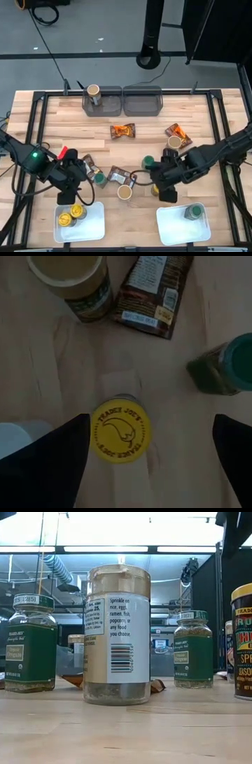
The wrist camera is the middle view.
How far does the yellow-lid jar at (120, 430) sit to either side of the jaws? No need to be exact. 2cm left.
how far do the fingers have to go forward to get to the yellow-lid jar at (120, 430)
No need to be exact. 5cm.
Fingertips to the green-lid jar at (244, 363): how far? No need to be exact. 10cm.
